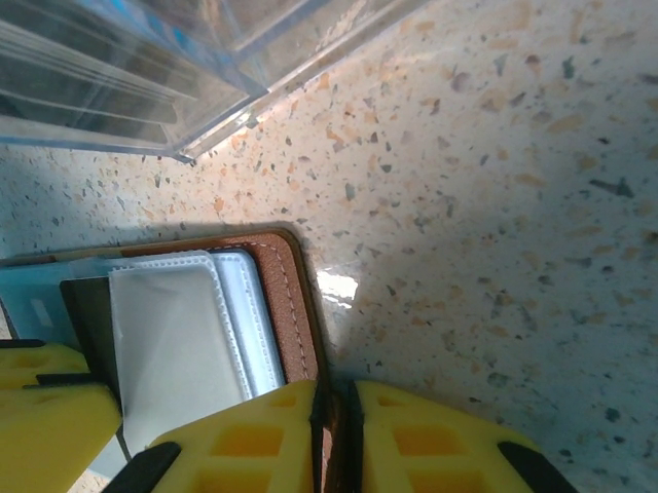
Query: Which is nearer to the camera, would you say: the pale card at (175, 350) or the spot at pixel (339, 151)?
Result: The spot at pixel (339, 151) is closer to the camera.
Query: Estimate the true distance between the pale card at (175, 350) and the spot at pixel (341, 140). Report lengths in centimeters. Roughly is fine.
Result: About 7 centimeters, straight-line.
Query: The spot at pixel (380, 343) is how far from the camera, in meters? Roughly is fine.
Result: Roughly 0.08 meters.
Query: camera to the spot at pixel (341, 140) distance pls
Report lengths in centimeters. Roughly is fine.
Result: Roughly 8 centimeters.
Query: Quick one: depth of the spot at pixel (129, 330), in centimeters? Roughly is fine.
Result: 12 centimeters from the camera.
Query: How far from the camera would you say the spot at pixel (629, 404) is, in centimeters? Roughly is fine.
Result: I'd estimate 6 centimeters.
